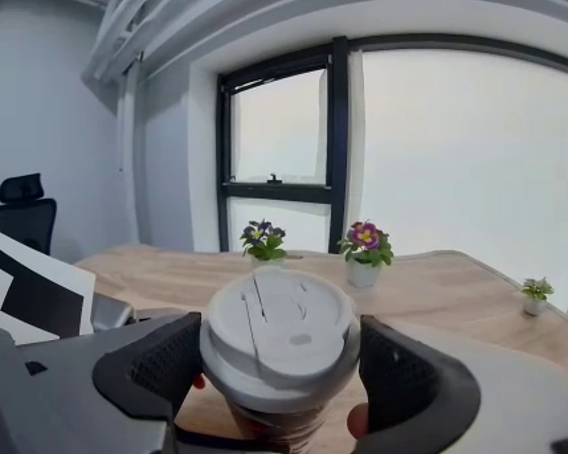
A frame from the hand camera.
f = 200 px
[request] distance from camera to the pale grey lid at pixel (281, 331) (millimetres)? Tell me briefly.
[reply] Around 74 mm.
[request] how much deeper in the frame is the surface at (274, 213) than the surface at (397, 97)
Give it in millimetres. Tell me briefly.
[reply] Around 505 mm, I think.
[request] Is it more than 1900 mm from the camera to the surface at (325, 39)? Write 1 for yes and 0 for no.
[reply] 0
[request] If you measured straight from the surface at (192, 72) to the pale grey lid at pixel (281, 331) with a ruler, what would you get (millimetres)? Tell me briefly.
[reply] Roughly 1598 mm in a straight line.
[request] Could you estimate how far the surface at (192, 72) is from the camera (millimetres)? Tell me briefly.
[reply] 1067 mm or so.
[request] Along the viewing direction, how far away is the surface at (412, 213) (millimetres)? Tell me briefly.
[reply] Somewhere near 969 mm.
